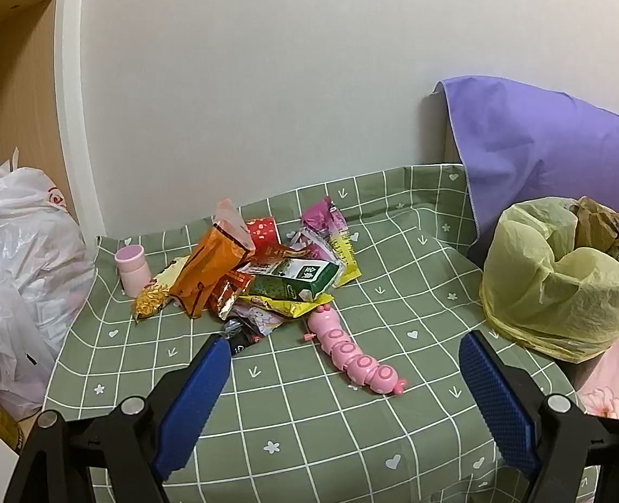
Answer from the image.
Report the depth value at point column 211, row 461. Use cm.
roughly 24.7 cm

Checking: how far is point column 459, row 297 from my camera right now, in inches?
roughly 17.4 in

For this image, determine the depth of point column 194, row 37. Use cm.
roughly 39.4 cm

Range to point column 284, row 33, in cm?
roughly 42.0 cm

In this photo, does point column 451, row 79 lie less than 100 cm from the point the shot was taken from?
yes

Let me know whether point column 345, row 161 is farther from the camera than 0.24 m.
yes

